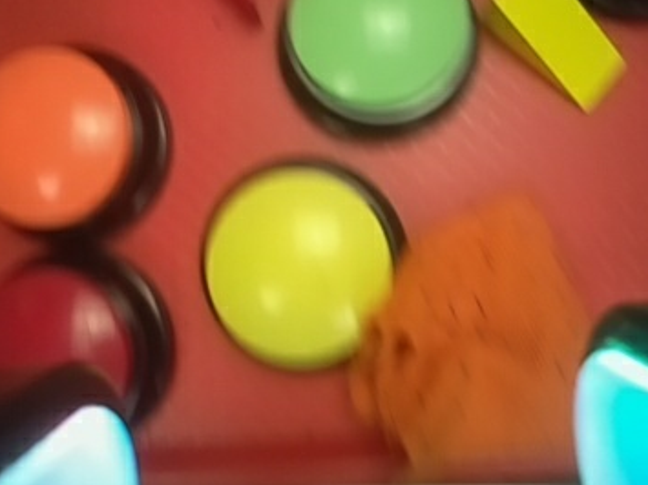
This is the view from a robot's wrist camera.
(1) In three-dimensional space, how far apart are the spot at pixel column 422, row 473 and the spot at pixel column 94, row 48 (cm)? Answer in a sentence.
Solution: The estimated distance from the spot at pixel column 94, row 48 to the spot at pixel column 422, row 473 is 23.9 cm.
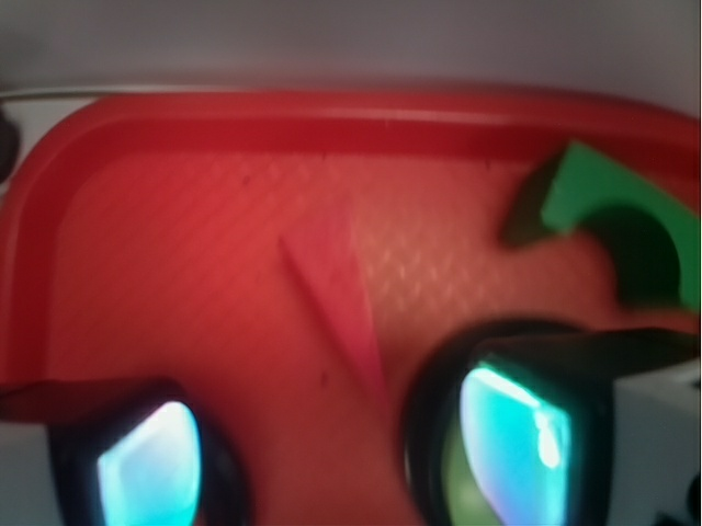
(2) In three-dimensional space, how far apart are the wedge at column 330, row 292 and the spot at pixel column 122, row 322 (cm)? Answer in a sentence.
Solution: The estimated distance from the spot at pixel column 122, row 322 to the wedge at column 330, row 292 is 8.5 cm.
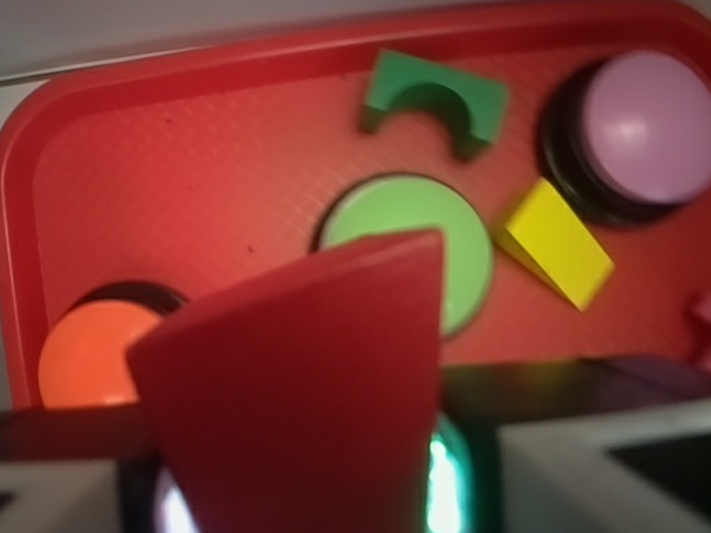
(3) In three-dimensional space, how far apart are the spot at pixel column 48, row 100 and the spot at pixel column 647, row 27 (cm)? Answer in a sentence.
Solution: The estimated distance from the spot at pixel column 647, row 27 to the spot at pixel column 48, row 100 is 31.8 cm.
